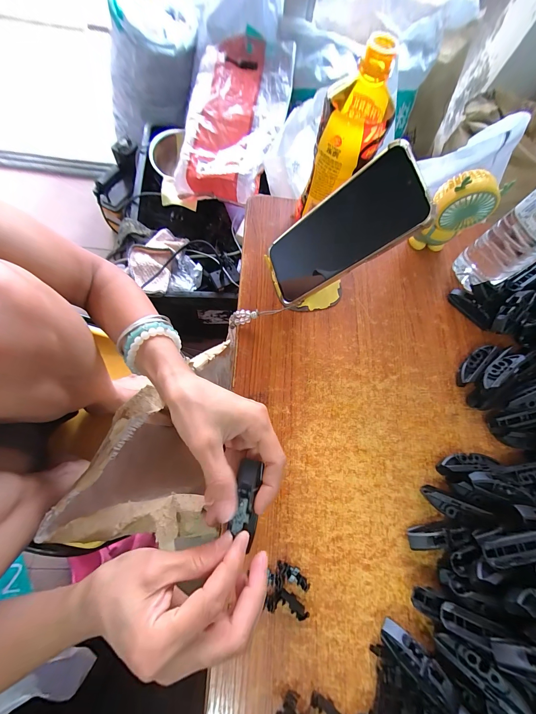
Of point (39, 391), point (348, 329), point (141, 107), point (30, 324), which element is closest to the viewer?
point (30, 324)

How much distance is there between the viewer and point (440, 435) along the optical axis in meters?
0.331

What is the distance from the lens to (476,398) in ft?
1.125

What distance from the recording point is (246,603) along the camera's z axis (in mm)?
178

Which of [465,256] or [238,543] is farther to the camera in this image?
[465,256]

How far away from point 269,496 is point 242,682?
186 mm

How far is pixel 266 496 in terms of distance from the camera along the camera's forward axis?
206 mm

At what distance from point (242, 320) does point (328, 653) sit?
1.122ft

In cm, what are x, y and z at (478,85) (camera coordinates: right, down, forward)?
(85.7, -110.6, 112.5)

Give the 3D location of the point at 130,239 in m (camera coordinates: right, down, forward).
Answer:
(-0.346, -0.297, 0.697)

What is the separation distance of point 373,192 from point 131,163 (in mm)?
998

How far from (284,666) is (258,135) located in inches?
37.06

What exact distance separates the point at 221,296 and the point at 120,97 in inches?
35.53

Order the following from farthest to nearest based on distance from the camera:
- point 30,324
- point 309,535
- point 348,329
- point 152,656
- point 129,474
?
point 129,474 > point 348,329 > point 309,535 > point 30,324 > point 152,656

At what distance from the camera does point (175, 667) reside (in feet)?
0.527

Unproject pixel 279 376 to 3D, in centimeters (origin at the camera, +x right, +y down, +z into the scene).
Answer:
(1.4, 2.3, 33.1)

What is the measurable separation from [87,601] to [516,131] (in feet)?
2.786

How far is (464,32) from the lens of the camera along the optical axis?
904 millimetres

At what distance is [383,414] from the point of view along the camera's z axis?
0.331 m

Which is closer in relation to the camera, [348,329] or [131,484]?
[348,329]

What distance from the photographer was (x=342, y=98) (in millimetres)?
293

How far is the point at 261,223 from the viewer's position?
1.313ft

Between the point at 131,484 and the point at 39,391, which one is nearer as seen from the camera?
the point at 39,391
